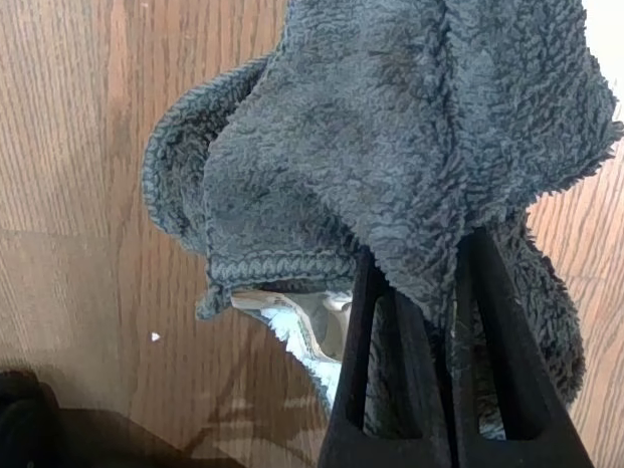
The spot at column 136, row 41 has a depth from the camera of 0.453 m.
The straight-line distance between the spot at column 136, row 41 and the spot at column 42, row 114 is 0.089 m.
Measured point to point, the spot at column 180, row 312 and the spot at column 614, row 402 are 0.371 m apart.
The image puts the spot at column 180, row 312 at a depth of 0.529 m.
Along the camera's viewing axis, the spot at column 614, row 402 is 0.525 m out.
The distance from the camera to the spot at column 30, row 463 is 0.512 m.
